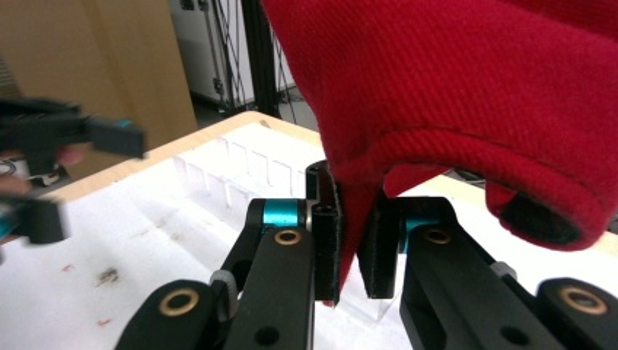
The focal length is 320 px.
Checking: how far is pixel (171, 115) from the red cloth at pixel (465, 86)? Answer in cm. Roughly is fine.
The real-world distance between pixel (171, 115) and the red cloth at pixel (465, 86) is approximately 206 centimeters.

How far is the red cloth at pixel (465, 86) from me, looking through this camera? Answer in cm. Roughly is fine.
The z-distance from the camera to the red cloth at pixel (465, 86) is 5 centimeters.

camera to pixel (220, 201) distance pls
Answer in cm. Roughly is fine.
Along the camera's viewing axis, pixel (220, 201) is 36 centimeters out.

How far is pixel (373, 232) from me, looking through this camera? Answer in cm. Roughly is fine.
Seen from the camera, pixel (373, 232) lies at a depth of 8 centimeters.

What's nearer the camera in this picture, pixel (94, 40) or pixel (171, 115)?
Of pixel (94, 40) and pixel (171, 115), the one in front from the camera's view is pixel (94, 40).

